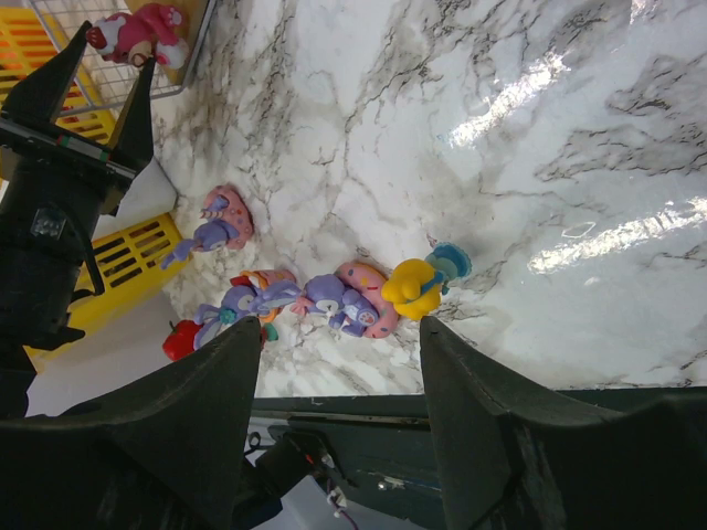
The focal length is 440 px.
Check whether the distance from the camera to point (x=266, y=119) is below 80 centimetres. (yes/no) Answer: Yes.
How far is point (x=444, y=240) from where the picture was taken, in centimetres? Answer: I'd estimate 25.6 centimetres.
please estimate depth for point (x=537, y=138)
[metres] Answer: Its depth is about 0.190 metres.
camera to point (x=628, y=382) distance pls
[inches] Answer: Roughly 8.4 inches.
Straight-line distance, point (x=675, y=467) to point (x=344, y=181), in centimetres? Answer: Just about 27.7 centimetres.
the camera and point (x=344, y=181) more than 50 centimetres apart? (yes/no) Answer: No.
